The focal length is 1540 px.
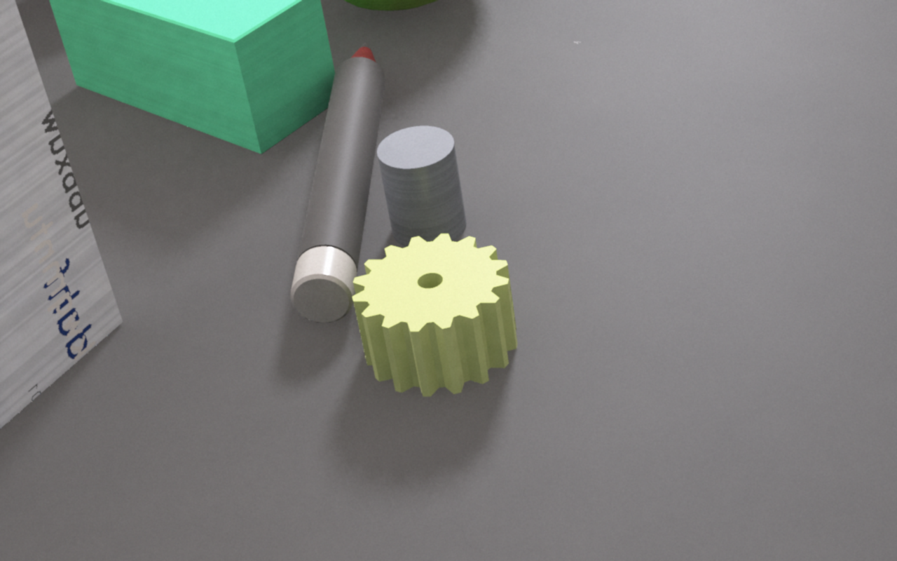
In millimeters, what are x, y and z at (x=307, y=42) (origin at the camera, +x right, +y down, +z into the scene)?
(-47, -80, 516)

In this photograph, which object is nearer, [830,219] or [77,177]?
[830,219]

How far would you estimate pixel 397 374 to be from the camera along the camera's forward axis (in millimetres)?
407

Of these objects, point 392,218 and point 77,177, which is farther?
point 77,177

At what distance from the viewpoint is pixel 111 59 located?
0.545 metres

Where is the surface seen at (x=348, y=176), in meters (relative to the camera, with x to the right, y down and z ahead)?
(-0.030, -0.032, 0.468)

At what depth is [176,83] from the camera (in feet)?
1.726

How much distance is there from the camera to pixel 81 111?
557 mm

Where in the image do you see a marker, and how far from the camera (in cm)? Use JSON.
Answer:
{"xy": [340, 192], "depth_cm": 46.0}

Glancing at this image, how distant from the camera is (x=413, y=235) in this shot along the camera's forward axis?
1.503 ft

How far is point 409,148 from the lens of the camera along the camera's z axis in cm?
45.2

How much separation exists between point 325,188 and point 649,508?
0.153 m

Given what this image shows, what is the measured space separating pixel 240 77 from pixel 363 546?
190mm

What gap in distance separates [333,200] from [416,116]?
0.254 ft

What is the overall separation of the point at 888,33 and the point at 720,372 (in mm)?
184

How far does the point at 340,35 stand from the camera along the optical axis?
577mm

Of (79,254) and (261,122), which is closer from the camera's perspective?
(79,254)

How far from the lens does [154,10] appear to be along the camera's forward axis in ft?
1.690

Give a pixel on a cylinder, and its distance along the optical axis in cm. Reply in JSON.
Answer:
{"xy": [422, 184], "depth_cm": 44.6}
